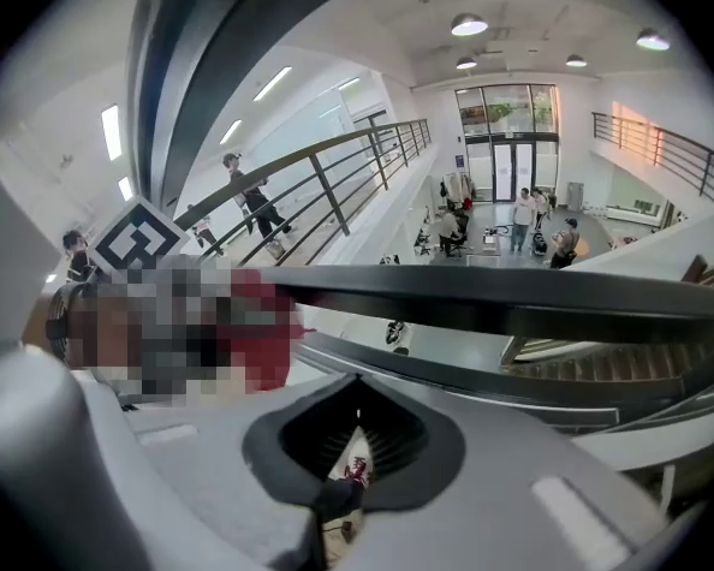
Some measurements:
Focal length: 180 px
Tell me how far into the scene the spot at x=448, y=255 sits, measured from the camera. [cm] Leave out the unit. 466.5
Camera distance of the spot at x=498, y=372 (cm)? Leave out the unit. 253.3
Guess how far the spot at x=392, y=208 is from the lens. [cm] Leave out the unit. 206.0
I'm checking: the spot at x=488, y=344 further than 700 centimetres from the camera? No.
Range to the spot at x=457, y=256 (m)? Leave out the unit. 4.610
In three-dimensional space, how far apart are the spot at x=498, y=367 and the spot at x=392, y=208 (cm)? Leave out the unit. 323.5
